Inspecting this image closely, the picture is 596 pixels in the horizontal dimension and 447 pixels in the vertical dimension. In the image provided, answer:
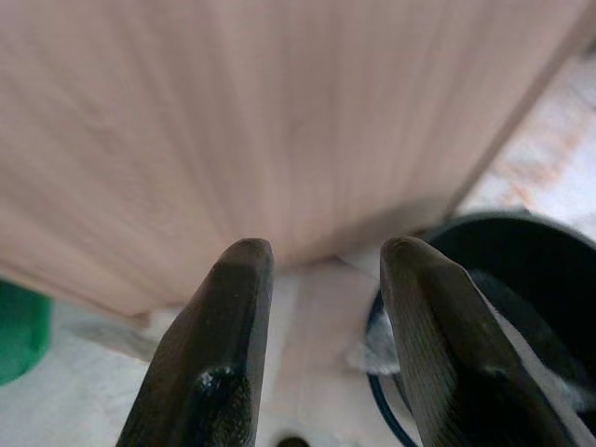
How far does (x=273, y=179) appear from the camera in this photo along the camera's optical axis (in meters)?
0.36

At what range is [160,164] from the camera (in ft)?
0.96

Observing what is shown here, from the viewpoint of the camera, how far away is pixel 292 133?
0.31 m

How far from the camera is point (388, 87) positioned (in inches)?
11.63

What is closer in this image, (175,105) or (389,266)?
(389,266)

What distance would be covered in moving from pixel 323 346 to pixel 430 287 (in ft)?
2.05

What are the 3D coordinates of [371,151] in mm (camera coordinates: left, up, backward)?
(-67, 70, -372)

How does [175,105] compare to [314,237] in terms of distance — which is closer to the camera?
[175,105]

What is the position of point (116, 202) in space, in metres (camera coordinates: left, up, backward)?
(0.159, 0.016, -0.318)

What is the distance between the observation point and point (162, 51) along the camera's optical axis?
0.21 m

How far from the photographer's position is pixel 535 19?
0.28m

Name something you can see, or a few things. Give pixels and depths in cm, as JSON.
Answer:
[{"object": "wooden desk", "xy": [278, 111], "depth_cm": 28.1}]

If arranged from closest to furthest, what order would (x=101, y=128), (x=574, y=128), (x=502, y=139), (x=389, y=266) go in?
(x=389, y=266)
(x=101, y=128)
(x=502, y=139)
(x=574, y=128)

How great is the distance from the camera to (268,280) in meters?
0.08

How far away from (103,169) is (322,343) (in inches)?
19.46

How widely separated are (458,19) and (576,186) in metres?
0.74

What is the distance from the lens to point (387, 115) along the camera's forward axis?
1.077ft

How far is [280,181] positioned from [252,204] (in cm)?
4.4
